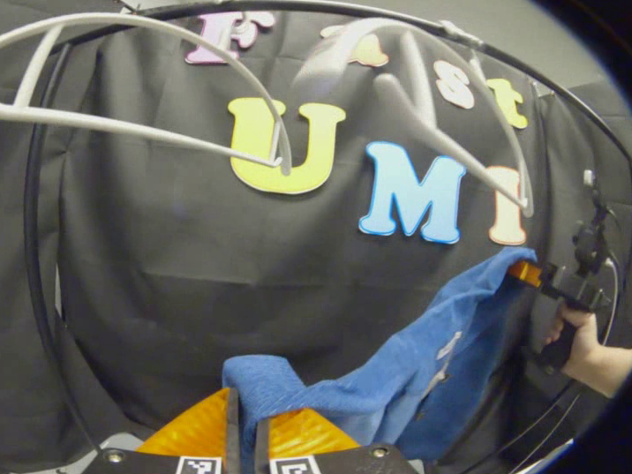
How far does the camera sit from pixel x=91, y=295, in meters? Pixel x=91, y=295 sits about 0.598 m away.
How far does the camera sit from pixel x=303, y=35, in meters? Pixel x=303, y=35 sits about 0.702 m away.
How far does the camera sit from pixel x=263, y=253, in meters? Pixel x=263, y=253 sits about 0.687 m away.
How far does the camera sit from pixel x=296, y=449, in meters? Pixel x=296, y=449 sits about 0.074 m away.
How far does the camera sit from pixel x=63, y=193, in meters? Pixel x=63, y=193 sits about 0.553 m away.
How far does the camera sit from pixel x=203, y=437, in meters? Pixel x=203, y=437 sits about 0.073 m away.
